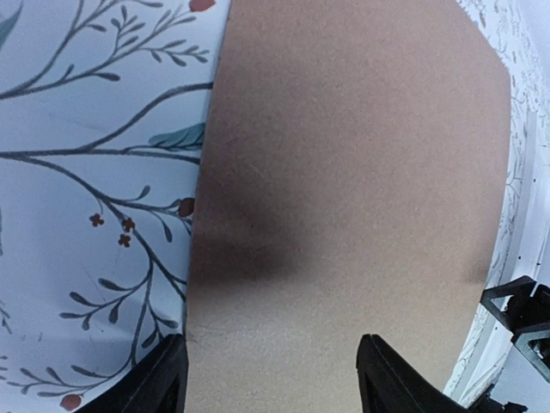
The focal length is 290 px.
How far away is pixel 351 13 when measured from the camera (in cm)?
11.1

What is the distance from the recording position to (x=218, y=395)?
0.107 m

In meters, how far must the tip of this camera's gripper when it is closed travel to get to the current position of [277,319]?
0.021

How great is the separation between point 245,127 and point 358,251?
78mm

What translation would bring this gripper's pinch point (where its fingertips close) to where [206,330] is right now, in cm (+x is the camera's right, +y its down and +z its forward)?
(-2.5, -0.4, 0.6)

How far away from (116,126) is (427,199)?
16.2cm

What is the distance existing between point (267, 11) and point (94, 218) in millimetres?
92

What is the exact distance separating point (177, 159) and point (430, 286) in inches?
7.12

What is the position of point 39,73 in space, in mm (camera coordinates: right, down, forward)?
(-67, -37, 61)

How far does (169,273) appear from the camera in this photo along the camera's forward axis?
0.090m

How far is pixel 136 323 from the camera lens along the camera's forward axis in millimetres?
86

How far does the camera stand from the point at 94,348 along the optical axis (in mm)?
79

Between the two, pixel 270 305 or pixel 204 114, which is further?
pixel 270 305

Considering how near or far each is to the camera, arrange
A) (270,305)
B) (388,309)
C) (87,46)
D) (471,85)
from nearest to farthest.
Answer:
(87,46) → (270,305) → (388,309) → (471,85)

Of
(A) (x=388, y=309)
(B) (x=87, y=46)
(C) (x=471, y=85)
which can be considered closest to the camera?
(B) (x=87, y=46)

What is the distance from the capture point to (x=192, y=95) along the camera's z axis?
0.280ft

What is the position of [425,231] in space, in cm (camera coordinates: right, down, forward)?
(9.3, 1.7, 16.1)

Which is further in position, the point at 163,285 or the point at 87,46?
the point at 163,285

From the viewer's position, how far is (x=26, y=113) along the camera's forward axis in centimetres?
6.1

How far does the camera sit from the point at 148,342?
89 millimetres

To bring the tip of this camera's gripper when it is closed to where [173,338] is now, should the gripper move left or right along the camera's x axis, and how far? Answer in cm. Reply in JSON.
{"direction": "left", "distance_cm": 3.4}

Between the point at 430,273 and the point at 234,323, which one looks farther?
the point at 430,273

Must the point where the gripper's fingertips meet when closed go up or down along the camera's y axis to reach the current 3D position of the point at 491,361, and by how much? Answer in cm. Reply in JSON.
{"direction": "down", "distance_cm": 23.9}

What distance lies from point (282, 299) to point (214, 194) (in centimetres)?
5.2

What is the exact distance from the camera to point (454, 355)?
0.249 meters

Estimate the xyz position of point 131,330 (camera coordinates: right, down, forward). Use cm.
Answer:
(-4.8, 4.4, 8.6)

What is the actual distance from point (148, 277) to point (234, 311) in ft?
0.115
